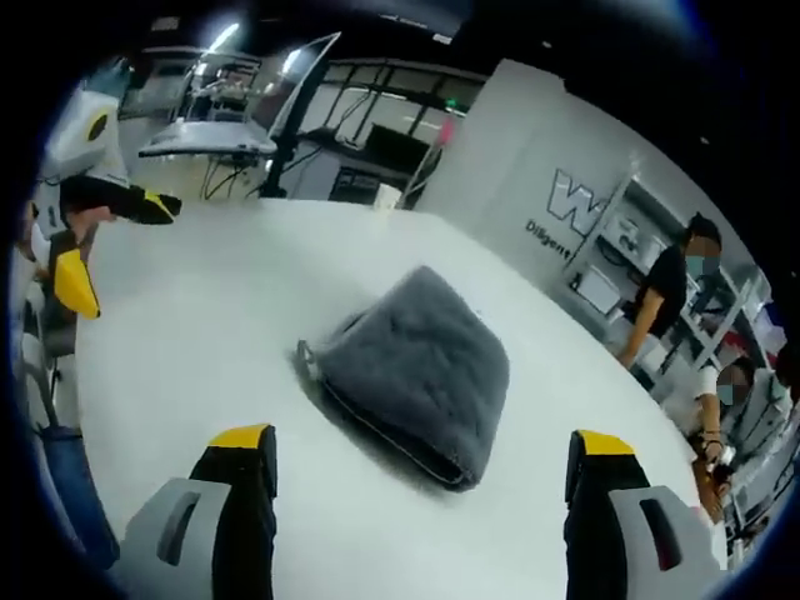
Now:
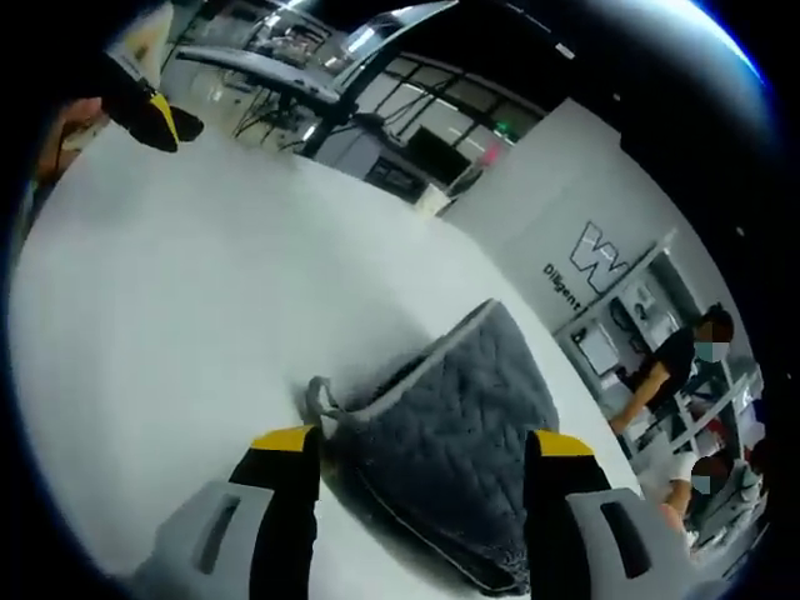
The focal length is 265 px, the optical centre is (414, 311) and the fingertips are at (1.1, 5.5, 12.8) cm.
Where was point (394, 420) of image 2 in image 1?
[347, 353]
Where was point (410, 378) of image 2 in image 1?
[355, 326]
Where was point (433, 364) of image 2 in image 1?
[371, 315]
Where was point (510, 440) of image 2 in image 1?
[439, 359]
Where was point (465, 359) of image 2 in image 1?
[396, 308]
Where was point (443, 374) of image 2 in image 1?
[379, 320]
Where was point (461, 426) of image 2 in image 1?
[397, 352]
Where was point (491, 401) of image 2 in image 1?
[421, 334]
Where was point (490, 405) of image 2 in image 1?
[420, 336]
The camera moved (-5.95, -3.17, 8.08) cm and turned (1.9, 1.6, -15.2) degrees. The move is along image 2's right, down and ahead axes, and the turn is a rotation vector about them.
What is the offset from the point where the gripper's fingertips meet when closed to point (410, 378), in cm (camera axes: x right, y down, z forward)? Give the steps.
Same point in image 1: (355, 326)
Lens distortion: small
With the camera's turn undone = (355, 326) rotated by (-1.9, -1.6, 15.2) degrees = (344, 318)
Parallax in x = 344 - 410 = -66 px
Pixels from centre = 344 - 414 = -70 px
Depth = (focal length · move right - pixels from centre · move ahead) / parallax = (265 · (-5.95) - (-70) · 8.08) / (-66) = (-1576.75 - (-565.6)) / (-66) = -1011.15 / (-66) = 15.3 cm
Right of the camera = (x - centre x) · depth / focal length = (410 - 414) · 15.3 / 265 = -0.2 cm
Down from the camera = (y - centre y) · depth / focal length = (378 - 311) · 15.3 / 265 = 3.9 cm
From the fingertips = (right, down, depth) - fingertips = (-0.2, 3.9, 15.3) - (1.1, 5.5, 12.8) = (-1.3, -1.6, 2.5) cm
Is that point where the fingertips would close? no
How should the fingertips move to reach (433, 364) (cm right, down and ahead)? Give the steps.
Same point in image 1: (371, 315)
Lens distortion: small
With the camera's turn undone = (371, 315) rotated by (-1.9, -1.6, 15.2) degrees = (363, 311)
Parallax in x = 363 - 433 = -70 px
Pixels from centre = 363 - 414 = -51 px
Depth = (focal length · move right - pixels from centre · move ahead) / parallax = (265 · (-5.95) - (-51) · 8.08) / (-70) = (-1576.75 - (-412.08)) / (-70) = -1164.67 / (-70) = 16.6 cm
Right of the camera = (x - centre x) · depth / focal length = (433 - 414) · 16.6 / 265 = 1.2 cm
Down from the camera = (y - centre y) · depth / focal length = (364 - 311) · 16.6 / 265 = 3.3 cm
From the fingertips = (right, down, depth) - fingertips = (1.2, 3.3, 16.6) - (1.1, 5.5, 12.8) = (0.1, -2.2, 3.8) cm
Is that point where the fingertips would close? no
